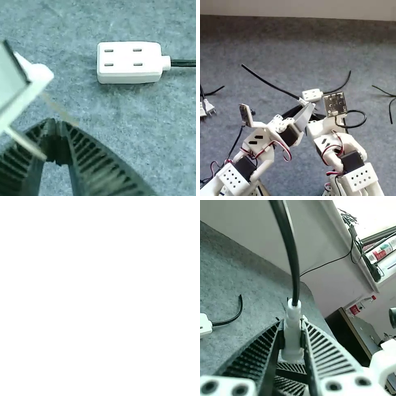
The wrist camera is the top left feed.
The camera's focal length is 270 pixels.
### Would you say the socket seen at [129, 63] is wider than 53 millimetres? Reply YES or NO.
NO.

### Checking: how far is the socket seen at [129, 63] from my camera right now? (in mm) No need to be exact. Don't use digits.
Two hundred four millimetres.

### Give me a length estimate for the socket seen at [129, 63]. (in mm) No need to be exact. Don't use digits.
Fifty-seven millimetres.

